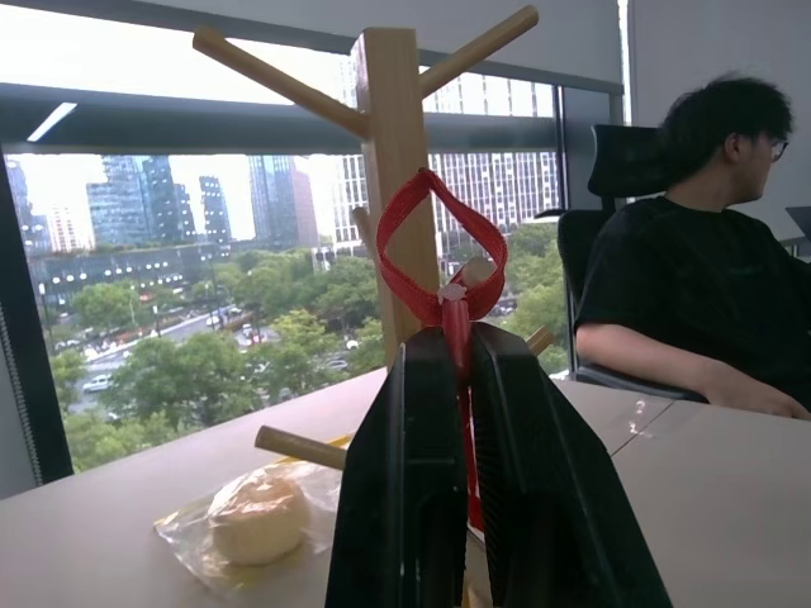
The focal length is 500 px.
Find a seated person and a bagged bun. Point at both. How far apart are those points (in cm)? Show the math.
Seated person: pixel (710, 291), depth ≈ 87.0 cm
Bagged bun: pixel (260, 517), depth ≈ 36.7 cm
Difference across the image ≈ 66.6 cm
Depth difference = 87.0 - 36.7 = 50.3 cm
Distance = √(difference across the image² + depth difference²) = √(66.6² + 50.3²) = 83.5 cm
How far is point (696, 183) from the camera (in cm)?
93.2
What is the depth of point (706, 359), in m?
0.802
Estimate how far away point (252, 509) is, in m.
0.372
